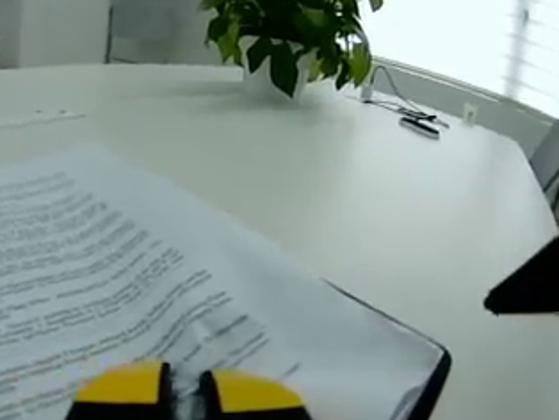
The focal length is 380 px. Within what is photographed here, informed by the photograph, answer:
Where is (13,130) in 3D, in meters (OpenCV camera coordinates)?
(-0.287, -0.088, 0.328)

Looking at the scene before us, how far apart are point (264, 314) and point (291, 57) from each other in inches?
23.20

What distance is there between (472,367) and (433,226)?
0.555 ft

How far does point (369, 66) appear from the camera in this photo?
2.740 feet

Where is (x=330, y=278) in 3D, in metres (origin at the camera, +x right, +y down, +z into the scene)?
(0.030, 0.039, 0.212)

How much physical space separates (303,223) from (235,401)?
0.186m

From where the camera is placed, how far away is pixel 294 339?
14.6 cm

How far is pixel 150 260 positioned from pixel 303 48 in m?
0.619

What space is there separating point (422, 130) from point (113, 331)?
80.6cm

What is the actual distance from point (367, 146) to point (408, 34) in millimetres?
1926

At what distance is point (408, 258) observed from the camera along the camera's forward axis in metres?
0.252

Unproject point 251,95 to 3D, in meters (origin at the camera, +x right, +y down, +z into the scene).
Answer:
(-0.053, -0.242, 0.767)

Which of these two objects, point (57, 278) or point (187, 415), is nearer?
point (187, 415)

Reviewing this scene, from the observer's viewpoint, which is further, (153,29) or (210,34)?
(153,29)

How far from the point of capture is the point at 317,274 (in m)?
0.211

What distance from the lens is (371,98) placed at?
1.246 metres

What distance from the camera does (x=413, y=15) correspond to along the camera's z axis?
1.998 metres

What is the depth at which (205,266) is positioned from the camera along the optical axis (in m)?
0.177

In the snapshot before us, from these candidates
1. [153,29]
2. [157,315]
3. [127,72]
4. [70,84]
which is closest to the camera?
[157,315]

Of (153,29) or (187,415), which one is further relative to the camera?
(153,29)

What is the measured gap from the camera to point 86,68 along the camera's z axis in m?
0.839

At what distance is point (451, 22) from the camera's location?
189.1 cm

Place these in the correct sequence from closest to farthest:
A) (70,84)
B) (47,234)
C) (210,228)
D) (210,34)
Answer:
(47,234), (210,228), (70,84), (210,34)
